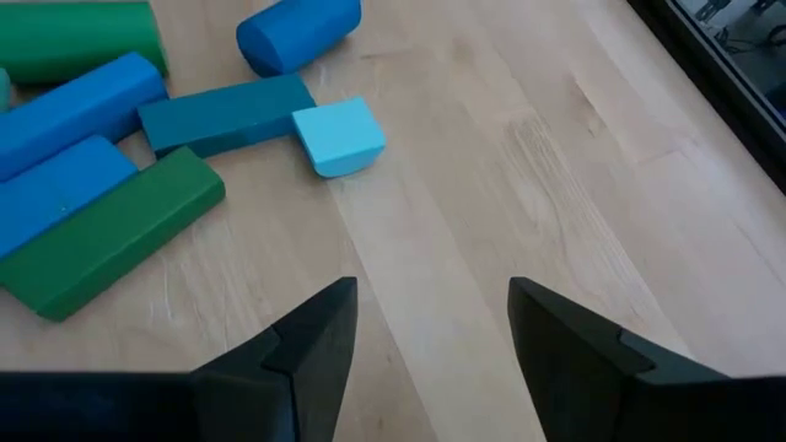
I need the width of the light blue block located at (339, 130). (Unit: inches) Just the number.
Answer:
1.4
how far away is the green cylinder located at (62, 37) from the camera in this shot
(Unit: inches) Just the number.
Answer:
6.2
